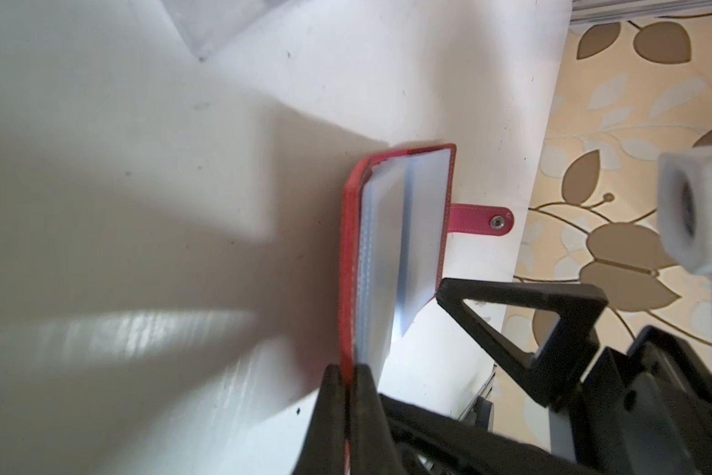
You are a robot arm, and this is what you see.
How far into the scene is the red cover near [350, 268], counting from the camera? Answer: 0.100m
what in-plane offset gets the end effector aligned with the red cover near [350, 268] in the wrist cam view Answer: right 0.001m, up 0.027m
